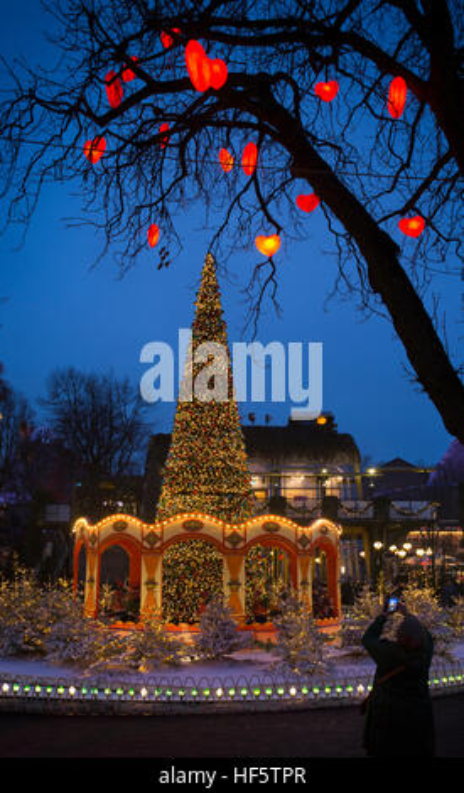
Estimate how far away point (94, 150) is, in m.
6.363
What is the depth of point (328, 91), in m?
6.320
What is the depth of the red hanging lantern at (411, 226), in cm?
650.0
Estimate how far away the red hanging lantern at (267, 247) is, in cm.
685.2
